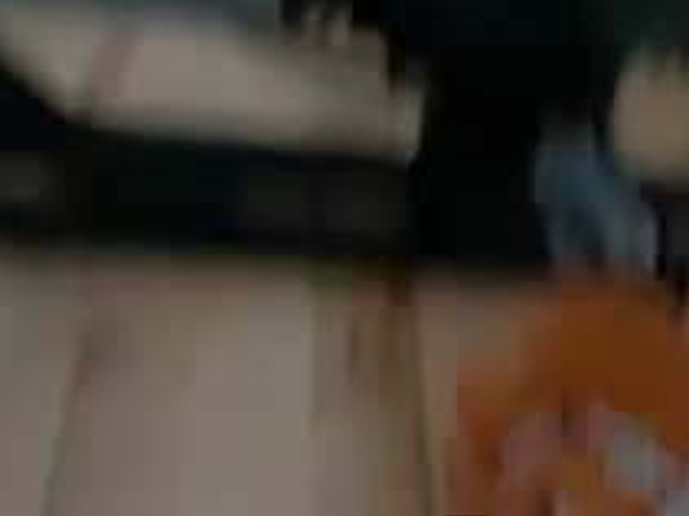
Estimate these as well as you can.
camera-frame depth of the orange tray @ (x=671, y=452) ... 40.1 cm
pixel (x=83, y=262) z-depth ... 46.3 cm
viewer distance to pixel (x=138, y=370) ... 42.3 cm
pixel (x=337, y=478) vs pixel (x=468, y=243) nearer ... pixel (x=337, y=478)
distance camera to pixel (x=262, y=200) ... 48.7 cm
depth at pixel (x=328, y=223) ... 48.4 cm
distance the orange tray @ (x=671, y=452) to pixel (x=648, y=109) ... 26.2 cm
